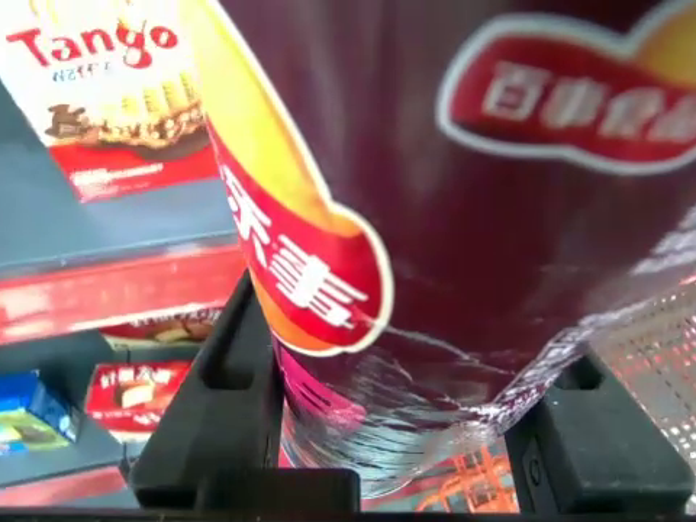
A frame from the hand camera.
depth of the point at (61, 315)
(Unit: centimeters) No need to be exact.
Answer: about 31 centimeters
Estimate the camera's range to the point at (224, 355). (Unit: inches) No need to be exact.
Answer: about 4 inches
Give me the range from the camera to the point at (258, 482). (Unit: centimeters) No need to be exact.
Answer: about 7 centimeters
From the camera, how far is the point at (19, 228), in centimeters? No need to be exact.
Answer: about 31 centimeters
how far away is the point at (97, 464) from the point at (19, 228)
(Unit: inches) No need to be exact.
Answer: about 16 inches
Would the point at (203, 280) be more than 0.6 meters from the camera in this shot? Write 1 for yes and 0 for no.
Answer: 0
